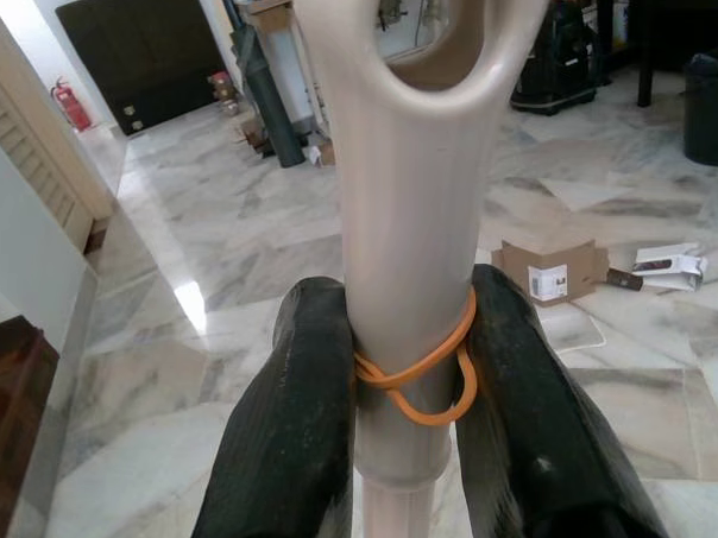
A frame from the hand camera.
Estimate how far from the lens the smooth beige plastic broom handle at (404, 201) is.
[a] 0.093 metres
[b] 0.063 metres
Answer: b
Distance between the smooth beige plastic broom handle at (404, 201) and pixel (640, 348) please
[a] 1.114 metres
[b] 0.527 metres
[c] 0.249 metres
Answer: a
Which is nearer to us in this shot, pixel (640, 348) or pixel (375, 215)?
[a] pixel (375, 215)
[b] pixel (640, 348)
Answer: a
Compare the depth of pixel (694, 251) and pixel (467, 178); which is closer to the camera?
[a] pixel (694, 251)
[b] pixel (467, 178)
Answer: b
How far apart are pixel (375, 215) and pixel (694, 251) in real space, point to point?
[a] 3.696 metres
[b] 6.243 metres
[c] 1.296 metres
[d] 2.188 metres
Answer: c
Which lies at the greater depth: pixel (353, 288) or pixel (174, 416)?
[a] pixel (174, 416)
[b] pixel (353, 288)
Answer: a
Checking: how far is pixel (510, 356) from my camera right now?
[a] 0.066 metres
[b] 0.044 metres
[c] 0.030 metres
[d] 0.097 metres
Answer: a
